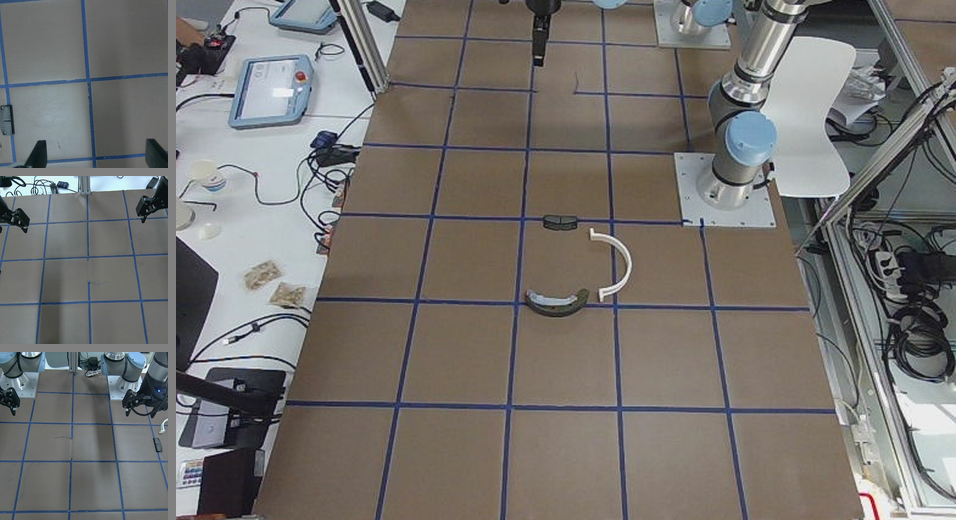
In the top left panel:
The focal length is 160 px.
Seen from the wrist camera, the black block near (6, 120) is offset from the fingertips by 0.237 m to the left.
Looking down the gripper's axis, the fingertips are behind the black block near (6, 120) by 0.303 m.
